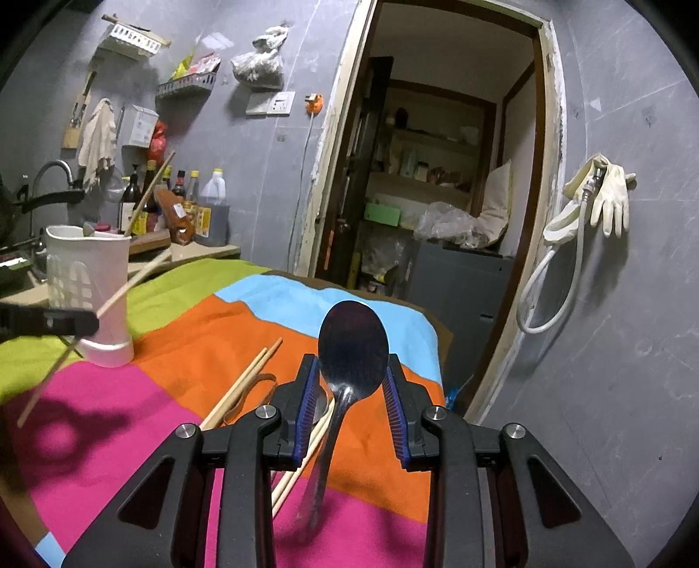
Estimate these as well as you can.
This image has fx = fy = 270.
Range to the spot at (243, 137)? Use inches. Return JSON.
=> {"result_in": 29.6}
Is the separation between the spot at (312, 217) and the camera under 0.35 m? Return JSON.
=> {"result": false}
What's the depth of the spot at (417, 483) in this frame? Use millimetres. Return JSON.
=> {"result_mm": 161}
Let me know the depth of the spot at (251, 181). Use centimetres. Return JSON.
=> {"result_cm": 78.6}
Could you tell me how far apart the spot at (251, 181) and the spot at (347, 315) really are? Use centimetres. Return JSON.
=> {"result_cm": 82.1}
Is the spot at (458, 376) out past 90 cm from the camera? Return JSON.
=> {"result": true}
